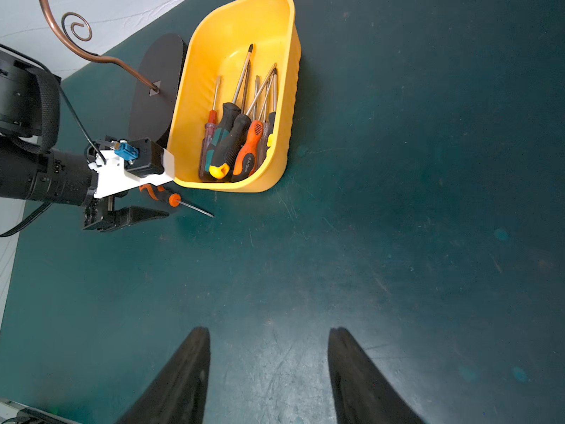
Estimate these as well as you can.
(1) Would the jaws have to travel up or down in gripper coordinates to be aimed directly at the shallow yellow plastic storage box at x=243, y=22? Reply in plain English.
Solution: For pointing at the shallow yellow plastic storage box at x=243, y=22, the required vertical shift in gripper coordinates is up.
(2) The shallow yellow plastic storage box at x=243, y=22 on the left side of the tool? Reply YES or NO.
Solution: YES
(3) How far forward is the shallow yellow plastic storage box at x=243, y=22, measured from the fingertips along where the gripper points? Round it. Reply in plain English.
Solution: In the pointing direction, the distance still to close between the jaws and the shallow yellow plastic storage box at x=243, y=22 is 15 inches.
